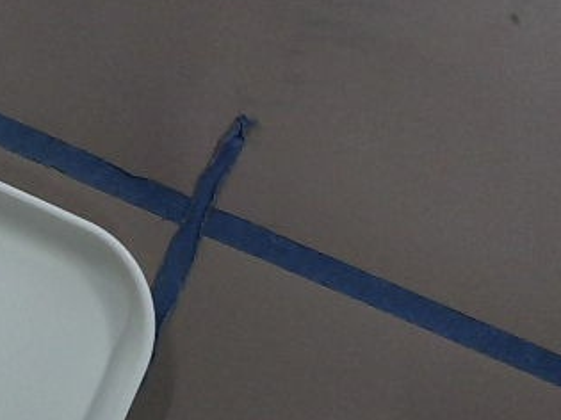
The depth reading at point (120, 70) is 26.9 centimetres.
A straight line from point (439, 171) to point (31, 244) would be 13.9 centimetres long.
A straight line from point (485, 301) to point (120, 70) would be 14.5 centimetres long.
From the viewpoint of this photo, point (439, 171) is 29.1 centimetres away.
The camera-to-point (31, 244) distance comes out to 25.3 centimetres.
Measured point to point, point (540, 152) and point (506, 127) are 1.5 centimetres apart.
